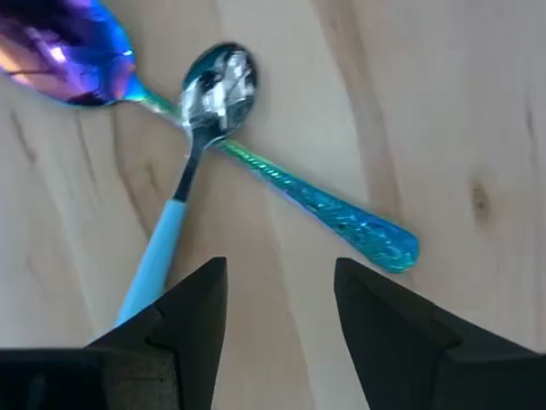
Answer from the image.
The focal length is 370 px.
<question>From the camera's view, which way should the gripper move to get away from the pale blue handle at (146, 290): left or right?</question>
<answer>Right</answer>
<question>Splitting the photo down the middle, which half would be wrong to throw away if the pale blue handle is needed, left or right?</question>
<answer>Left</answer>
